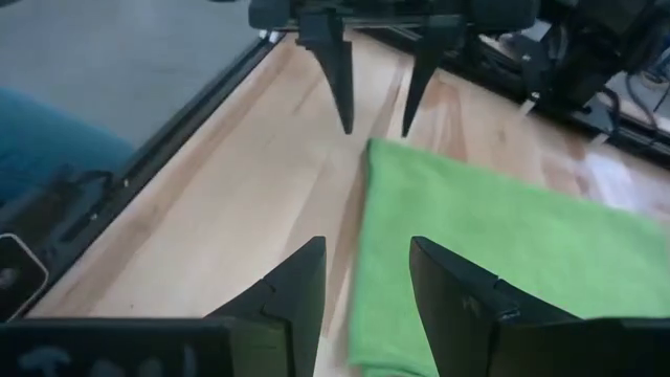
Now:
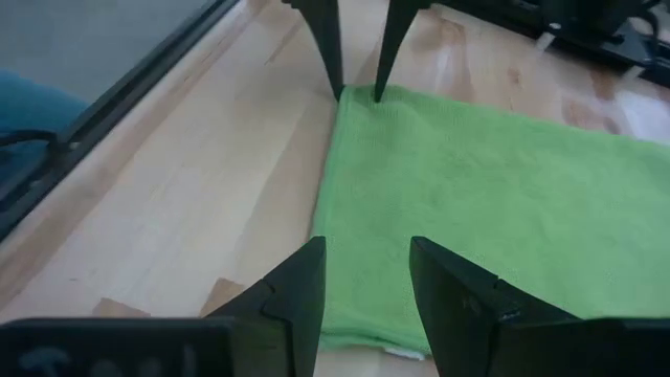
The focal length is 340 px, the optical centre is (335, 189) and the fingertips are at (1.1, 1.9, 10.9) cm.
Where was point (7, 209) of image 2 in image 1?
[72, 240]
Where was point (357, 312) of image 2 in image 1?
[394, 347]
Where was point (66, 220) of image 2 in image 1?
[123, 251]
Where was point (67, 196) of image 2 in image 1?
[124, 229]
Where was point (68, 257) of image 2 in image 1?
[125, 285]
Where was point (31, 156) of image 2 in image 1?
[93, 192]
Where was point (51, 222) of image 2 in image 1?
[111, 252]
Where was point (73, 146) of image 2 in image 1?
[125, 184]
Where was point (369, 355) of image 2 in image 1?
out of view
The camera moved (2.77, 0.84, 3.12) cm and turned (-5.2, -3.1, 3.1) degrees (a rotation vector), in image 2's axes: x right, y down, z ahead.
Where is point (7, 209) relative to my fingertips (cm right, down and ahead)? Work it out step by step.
Same point in image 1: (72, 240)
Lens distortion: small
Corrected for the turn = (72, 240) rotated by (5.2, 3.1, -3.1) degrees = (105, 220)
Disparity in x = 105 - 7 = 98 px
Pixels from centre = 105 - 335 = -230 px
Depth = (focal length * move right - pixels from centre * move ahead) / disparity = (340 * 2.77 - (-230) * 3.12) / 98 = (941.8 - (-717.6)) / 98 = 1659.4 / 98 = 16.9 cm
Right of the camera ≈ -16.5 cm
Down from the camera ≈ 1.0 cm
Offset = (right, down, depth) - fingertips = (-16.5, 1.0, 16.9) - (1.1, 1.9, 10.9) = (-17.6, -0.9, 6.0) cm
Would the fingertips close on that exact spot? no
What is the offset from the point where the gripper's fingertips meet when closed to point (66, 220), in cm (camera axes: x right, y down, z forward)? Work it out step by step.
Same point in image 1: (123, 251)
Lens distortion: small
Corrected for the turn = (123, 251) rotated by (5.2, 3.1, -3.1) degrees = (153, 228)
Disparity in x = 153 - 66 = 87 px
Pixels from centre = 153 - 335 = -182 px
Depth = (focal length * move right - pixels from centre * move ahead) / disparity = (340 * 2.77 - (-182) * 3.12) / 87 = (941.8 - (-567.84)) / 87 = 1509.64 / 87 = 17.4 cm
Right of the camera ≈ -14.0 cm
Down from the camera ≈ 1.6 cm
Offset = (right, down, depth) - fingertips = (-14.0, 1.6, 17.4) - (1.1, 1.9, 10.9) = (-15.1, -0.3, 6.5) cm
Would the fingertips close on that exact spot? no
